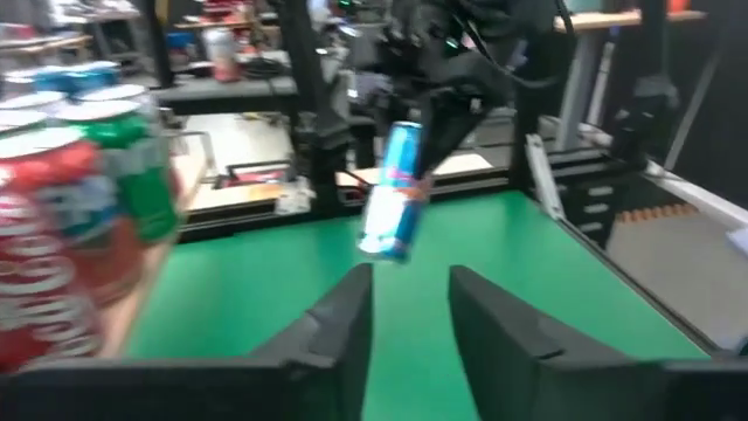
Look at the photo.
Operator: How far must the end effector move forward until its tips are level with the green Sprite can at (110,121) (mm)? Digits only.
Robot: 203
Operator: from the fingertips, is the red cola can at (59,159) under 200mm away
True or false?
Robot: False.
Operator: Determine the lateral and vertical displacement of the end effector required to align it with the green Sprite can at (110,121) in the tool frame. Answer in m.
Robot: left: 0.220, up: 0.024
